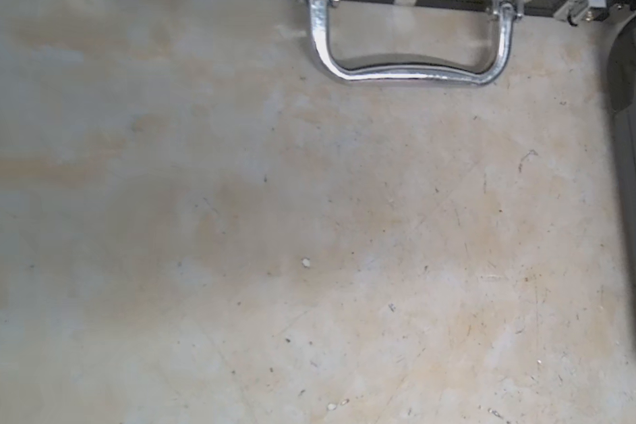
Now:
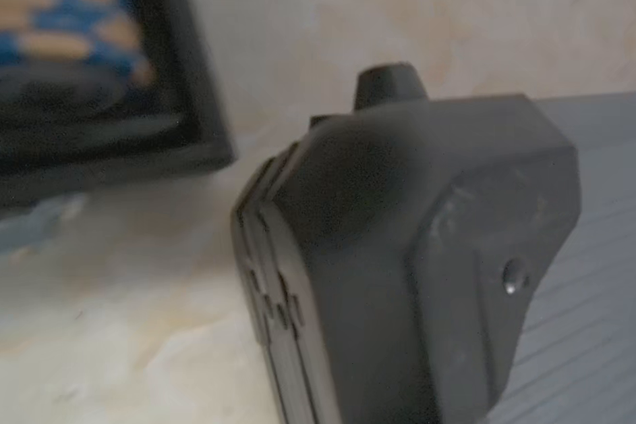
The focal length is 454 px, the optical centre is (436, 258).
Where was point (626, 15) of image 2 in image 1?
out of view
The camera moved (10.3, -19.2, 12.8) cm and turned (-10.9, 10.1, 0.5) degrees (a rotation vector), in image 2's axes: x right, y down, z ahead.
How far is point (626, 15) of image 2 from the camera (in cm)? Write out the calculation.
In image 1: out of view, so can't triangulate
Depth ≈ 22.3 cm
